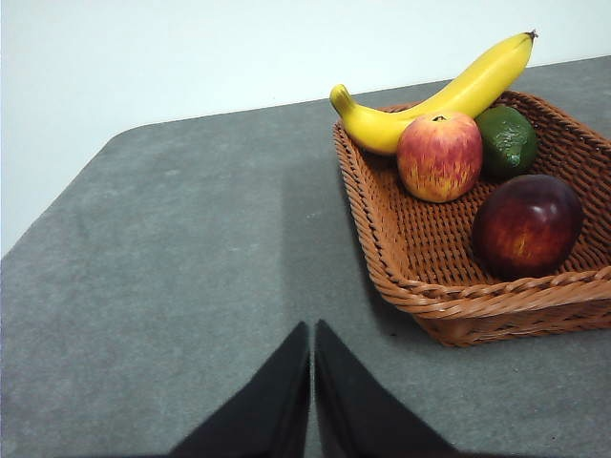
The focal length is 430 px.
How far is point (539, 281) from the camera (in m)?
0.207
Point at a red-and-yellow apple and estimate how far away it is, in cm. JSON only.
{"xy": [439, 156], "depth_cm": 34.1}
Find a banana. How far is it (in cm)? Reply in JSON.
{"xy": [448, 93], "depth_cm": 40.8}
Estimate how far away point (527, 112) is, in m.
0.410
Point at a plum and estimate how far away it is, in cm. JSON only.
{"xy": [527, 225], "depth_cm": 25.6}
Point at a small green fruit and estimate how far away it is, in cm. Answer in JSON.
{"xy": [507, 140], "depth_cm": 36.2}
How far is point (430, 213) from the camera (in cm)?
36.5
